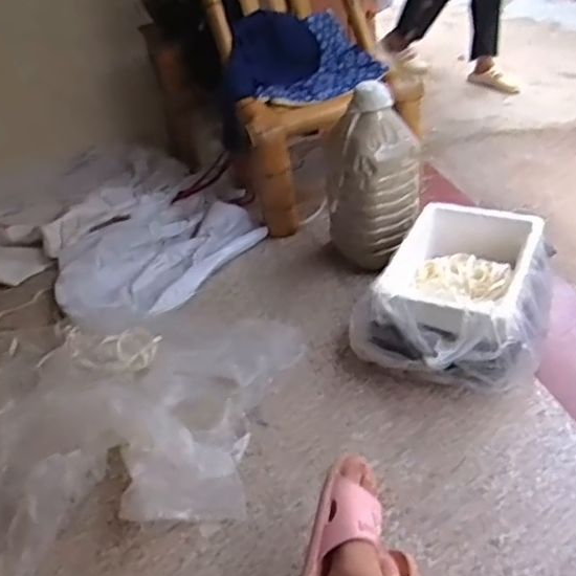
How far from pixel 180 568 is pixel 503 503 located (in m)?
0.497

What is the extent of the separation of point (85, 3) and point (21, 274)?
1.045m

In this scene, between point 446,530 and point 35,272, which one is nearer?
point 446,530

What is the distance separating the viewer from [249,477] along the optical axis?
1.070 metres

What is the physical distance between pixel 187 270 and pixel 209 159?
480 mm

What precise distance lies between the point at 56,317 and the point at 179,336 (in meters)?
0.304

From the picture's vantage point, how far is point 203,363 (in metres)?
1.275

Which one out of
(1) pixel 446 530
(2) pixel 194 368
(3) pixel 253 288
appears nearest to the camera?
(1) pixel 446 530

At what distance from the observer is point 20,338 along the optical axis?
1397 millimetres

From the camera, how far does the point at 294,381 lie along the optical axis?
4.019 ft

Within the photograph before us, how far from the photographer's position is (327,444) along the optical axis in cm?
110.8

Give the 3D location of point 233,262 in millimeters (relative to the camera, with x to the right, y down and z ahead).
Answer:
(-132, -63, 1579)

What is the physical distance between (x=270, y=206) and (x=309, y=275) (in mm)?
234

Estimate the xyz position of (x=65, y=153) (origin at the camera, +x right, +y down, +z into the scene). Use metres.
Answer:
(-0.810, -0.493, 2.410)

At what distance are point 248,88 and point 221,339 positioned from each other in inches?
26.93

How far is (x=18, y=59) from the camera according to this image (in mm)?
2286

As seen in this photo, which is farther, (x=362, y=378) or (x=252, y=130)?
(x=252, y=130)

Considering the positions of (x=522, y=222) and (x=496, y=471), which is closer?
(x=496, y=471)

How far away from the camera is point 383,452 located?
1.080m

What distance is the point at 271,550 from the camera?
968 millimetres

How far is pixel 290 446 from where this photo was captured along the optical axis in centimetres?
111.6

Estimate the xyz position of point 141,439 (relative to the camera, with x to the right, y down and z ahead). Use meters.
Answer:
(-0.245, 0.255, 1.108)

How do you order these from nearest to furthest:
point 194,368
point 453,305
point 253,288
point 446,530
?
point 446,530 < point 453,305 < point 194,368 < point 253,288
